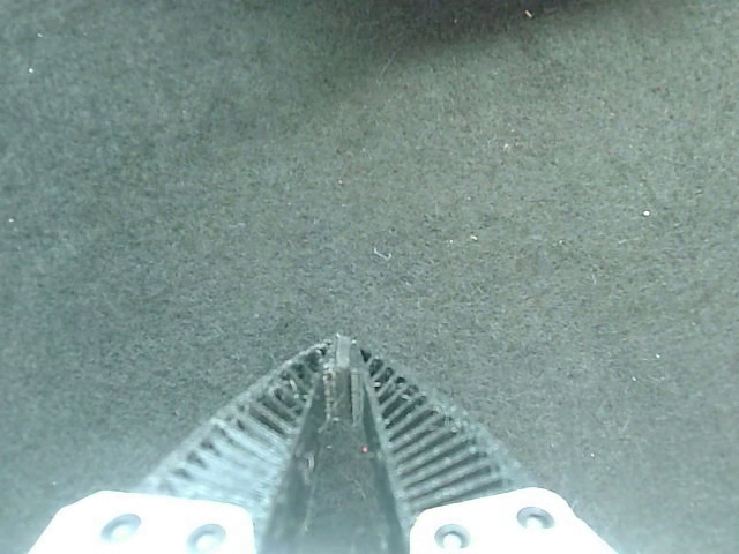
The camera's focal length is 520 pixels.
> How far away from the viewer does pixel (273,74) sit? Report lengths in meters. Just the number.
0.16
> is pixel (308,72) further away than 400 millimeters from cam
no
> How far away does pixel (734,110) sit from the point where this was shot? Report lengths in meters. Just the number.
0.15
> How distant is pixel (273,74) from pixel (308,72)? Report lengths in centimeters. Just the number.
1
